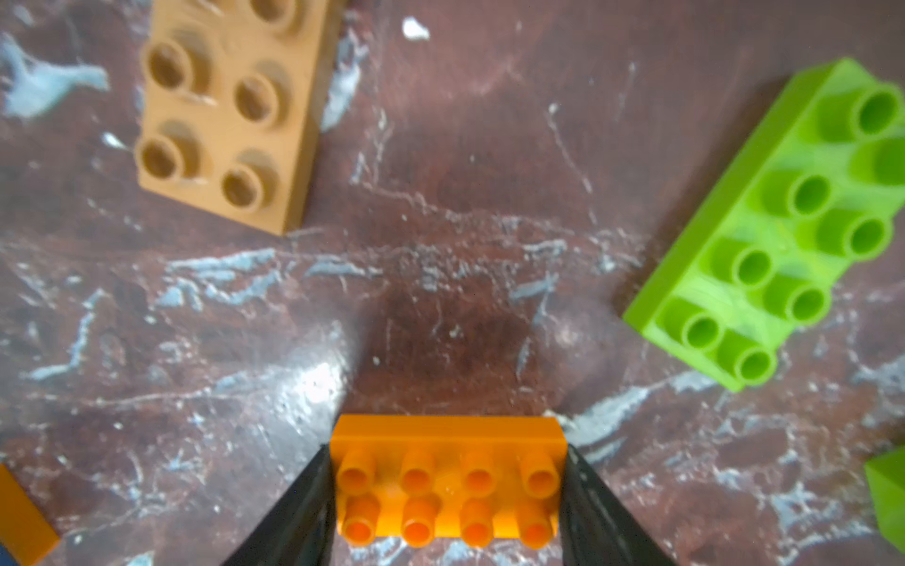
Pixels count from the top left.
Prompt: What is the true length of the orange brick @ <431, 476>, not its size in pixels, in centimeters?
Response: 5.8 centimetres

